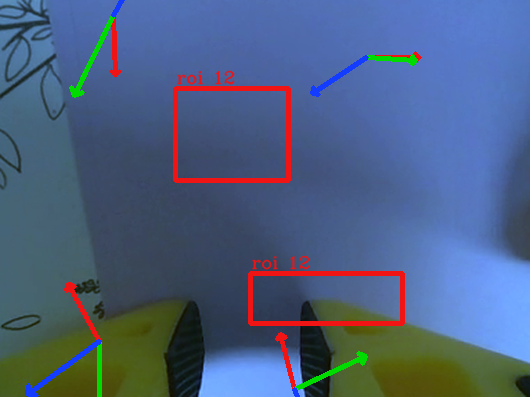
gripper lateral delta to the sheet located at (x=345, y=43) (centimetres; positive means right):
1.6
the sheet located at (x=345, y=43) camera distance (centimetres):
9.1
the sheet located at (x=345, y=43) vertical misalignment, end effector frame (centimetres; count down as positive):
-4.5
